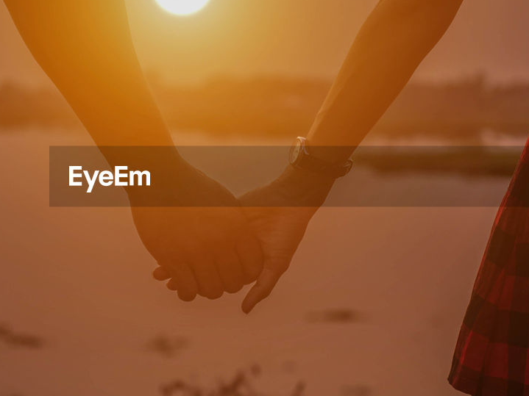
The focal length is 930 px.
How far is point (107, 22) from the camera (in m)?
0.725
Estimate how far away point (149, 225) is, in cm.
79.2
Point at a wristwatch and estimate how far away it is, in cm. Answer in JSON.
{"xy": [315, 162], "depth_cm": 87.1}
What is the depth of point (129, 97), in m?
0.728
